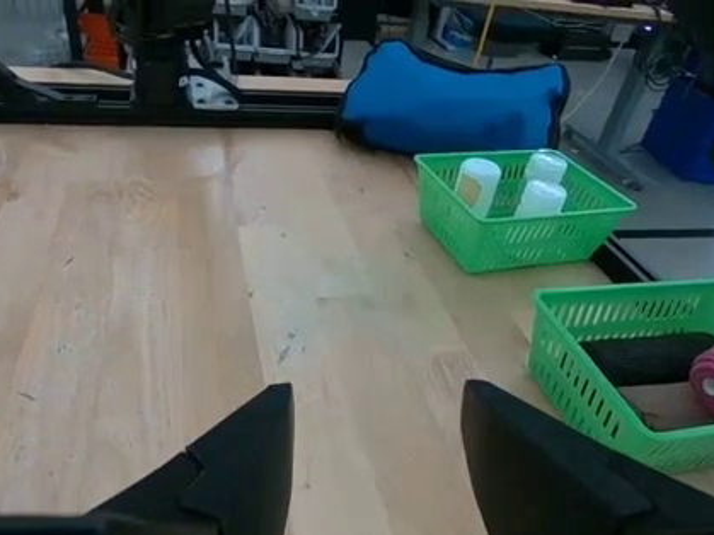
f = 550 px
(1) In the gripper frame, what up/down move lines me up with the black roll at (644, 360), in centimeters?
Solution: It's 9.1 centimeters down.
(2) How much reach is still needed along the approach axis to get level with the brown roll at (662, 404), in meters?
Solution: 0.172 meters ahead.
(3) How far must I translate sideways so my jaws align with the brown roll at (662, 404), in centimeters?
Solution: My estimate is 17.9 centimeters right.
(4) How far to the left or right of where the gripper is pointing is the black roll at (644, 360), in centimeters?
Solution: From here, 18.5 centimeters right.
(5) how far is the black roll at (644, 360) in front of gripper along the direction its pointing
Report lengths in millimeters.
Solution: Still 205 millimeters.
